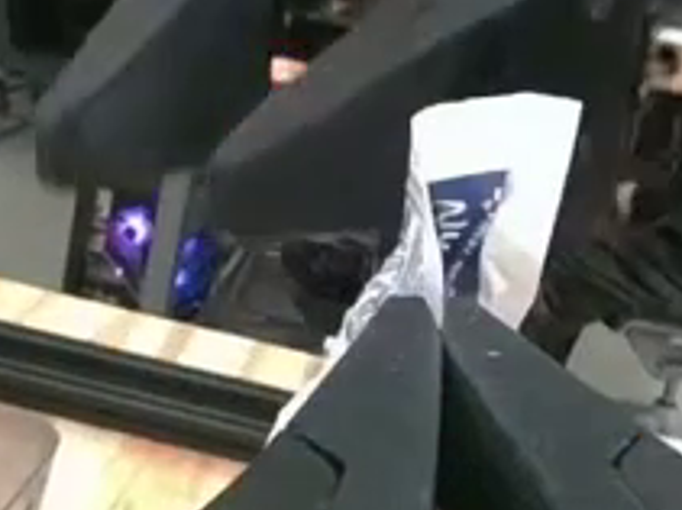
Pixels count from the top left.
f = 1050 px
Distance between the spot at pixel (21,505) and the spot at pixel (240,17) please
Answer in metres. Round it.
0.30 m
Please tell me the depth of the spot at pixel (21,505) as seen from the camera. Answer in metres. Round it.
0.42 m.
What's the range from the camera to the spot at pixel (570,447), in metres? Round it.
Somewhere near 0.07 m.
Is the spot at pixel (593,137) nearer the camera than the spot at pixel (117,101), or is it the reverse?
The spot at pixel (117,101) is in front.
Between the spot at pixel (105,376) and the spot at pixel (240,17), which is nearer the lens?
The spot at pixel (240,17) is in front.
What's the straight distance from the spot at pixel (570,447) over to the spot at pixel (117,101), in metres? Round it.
Approximately 0.09 m.
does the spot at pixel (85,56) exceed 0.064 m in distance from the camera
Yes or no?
yes
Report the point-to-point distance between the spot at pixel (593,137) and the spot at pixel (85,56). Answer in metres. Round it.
Roughly 0.08 m.
